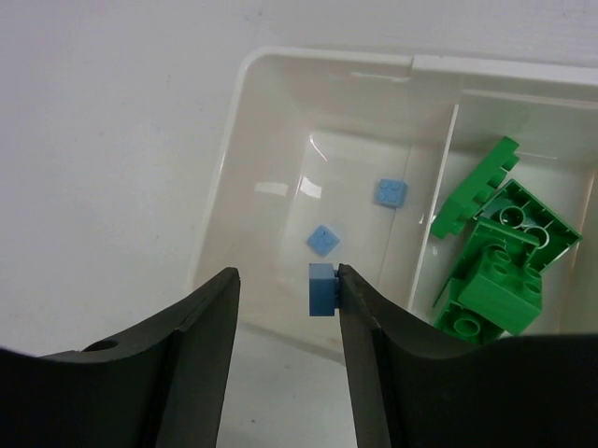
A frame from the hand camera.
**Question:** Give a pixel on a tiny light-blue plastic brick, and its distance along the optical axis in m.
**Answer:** [323, 288], 0.14 meters

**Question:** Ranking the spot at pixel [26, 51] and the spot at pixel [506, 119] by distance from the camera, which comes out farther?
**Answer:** spot at pixel [26, 51]

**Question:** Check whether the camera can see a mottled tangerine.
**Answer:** No.

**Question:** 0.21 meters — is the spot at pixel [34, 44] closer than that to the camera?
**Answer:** No.

